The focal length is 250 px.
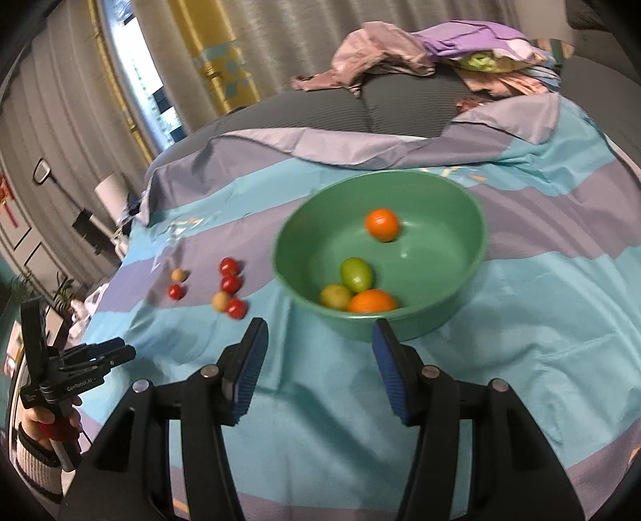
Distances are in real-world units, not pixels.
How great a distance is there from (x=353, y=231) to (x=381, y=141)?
26.2 cm

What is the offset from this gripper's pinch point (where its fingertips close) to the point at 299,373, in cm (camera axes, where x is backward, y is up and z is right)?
(-8.0, -6.5, -2.2)

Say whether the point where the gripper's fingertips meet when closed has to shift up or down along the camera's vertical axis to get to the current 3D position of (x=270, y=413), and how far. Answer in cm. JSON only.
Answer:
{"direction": "down", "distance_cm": 8.1}

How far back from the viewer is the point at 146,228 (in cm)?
62.5

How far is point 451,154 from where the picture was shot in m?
0.379

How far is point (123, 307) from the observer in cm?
39.4

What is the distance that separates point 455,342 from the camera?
0.185 meters

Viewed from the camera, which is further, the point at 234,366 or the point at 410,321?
the point at 410,321

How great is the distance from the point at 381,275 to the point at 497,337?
0.141 m

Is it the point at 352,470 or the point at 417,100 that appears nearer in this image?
the point at 352,470

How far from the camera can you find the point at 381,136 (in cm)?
45.6

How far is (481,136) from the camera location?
373 mm

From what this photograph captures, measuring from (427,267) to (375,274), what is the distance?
59mm

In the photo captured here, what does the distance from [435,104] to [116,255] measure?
1751mm

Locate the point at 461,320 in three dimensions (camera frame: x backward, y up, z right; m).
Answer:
(-0.197, -0.054, 0.129)

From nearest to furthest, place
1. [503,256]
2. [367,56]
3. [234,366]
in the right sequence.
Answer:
1. [234,366]
2. [503,256]
3. [367,56]

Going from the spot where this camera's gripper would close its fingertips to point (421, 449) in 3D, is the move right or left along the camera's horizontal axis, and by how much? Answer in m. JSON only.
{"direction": "right", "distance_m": 0.023}

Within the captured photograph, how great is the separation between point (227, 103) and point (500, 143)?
0.989 m

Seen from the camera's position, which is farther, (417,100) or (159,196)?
(159,196)

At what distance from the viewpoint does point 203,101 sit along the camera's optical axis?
862 millimetres

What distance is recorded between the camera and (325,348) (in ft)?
0.728

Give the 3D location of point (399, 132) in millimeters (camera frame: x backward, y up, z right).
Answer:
(-499, 305, 181)

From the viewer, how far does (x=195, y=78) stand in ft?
2.547

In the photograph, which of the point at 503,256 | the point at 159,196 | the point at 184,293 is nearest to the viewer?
the point at 503,256

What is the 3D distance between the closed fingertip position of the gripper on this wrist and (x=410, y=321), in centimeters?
6.6

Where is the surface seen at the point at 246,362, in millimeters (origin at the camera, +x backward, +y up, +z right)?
(-80, -36, -27)

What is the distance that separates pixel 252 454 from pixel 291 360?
0.097m
